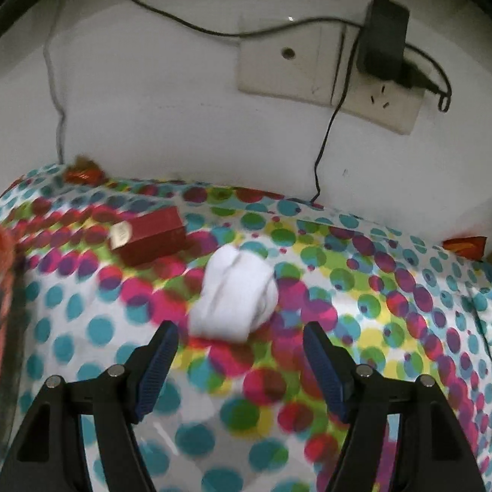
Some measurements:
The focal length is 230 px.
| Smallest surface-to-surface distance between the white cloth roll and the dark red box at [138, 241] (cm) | 5.0 |
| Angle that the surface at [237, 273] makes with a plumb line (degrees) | 80 |
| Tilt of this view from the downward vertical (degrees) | 42 |
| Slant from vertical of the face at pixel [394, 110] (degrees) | 2 |
